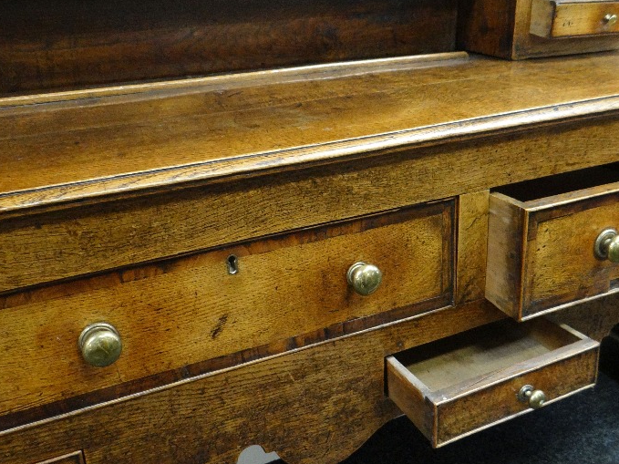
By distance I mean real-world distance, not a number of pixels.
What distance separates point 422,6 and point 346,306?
0.64m

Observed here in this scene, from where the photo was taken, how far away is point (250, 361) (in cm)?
72

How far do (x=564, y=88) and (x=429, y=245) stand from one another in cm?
30

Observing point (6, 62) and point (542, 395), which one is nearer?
point (542, 395)

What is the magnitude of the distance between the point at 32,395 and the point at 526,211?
510mm

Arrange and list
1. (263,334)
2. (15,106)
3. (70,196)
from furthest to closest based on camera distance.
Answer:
(15,106)
(263,334)
(70,196)

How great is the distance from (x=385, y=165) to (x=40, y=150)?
0.34 meters

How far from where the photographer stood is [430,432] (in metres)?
0.75

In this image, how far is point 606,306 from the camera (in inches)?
37.0

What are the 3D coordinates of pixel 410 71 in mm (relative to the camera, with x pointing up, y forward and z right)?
(245, 1063, 155)

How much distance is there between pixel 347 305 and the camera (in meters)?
0.75

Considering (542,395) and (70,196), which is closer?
(70,196)

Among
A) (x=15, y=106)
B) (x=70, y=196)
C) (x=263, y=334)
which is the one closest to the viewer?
(x=70, y=196)

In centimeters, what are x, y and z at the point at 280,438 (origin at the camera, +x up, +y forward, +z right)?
(-22, 77, -3)

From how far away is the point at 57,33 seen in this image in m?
0.97

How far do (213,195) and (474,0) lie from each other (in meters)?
0.73

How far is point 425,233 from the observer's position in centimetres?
77

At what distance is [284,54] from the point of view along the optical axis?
1104 millimetres

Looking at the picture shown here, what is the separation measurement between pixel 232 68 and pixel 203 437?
0.58 metres

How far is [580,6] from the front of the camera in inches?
41.6

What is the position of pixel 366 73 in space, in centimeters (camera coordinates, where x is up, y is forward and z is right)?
(24, 107, 9)

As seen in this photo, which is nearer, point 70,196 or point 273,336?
point 70,196

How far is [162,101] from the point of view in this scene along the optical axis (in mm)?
908
